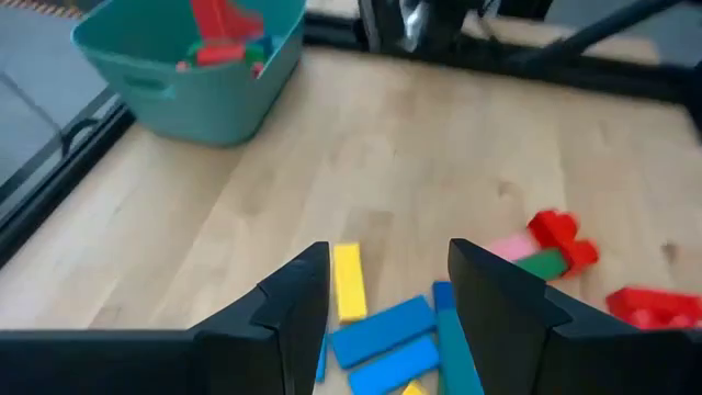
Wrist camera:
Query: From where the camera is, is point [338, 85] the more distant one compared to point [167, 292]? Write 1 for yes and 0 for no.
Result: 1
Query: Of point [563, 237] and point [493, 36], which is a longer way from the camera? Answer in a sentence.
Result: That's point [493, 36].
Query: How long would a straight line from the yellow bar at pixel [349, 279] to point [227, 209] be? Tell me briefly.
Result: Straight line: 155 mm.
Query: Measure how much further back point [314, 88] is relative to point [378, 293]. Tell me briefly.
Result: Around 175 mm, I think.
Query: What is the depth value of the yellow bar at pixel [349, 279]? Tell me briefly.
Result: Maybe 322 mm.
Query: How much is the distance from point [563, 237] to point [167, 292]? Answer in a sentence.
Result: My estimate is 372 mm.
